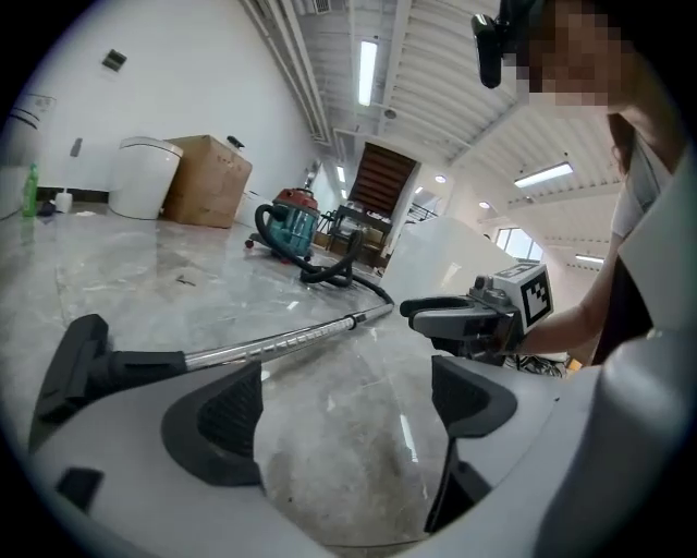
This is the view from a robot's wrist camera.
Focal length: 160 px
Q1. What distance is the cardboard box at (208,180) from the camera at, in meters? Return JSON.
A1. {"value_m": 0.875}

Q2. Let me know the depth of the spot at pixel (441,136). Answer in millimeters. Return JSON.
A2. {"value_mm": 2324}

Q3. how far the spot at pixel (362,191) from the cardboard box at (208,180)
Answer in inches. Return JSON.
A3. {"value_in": 173.0}

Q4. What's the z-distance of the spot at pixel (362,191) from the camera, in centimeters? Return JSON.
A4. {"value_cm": 457.7}

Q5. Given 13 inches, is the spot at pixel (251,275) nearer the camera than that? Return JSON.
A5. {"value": false}

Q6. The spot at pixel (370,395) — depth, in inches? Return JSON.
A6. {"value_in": 9.6}

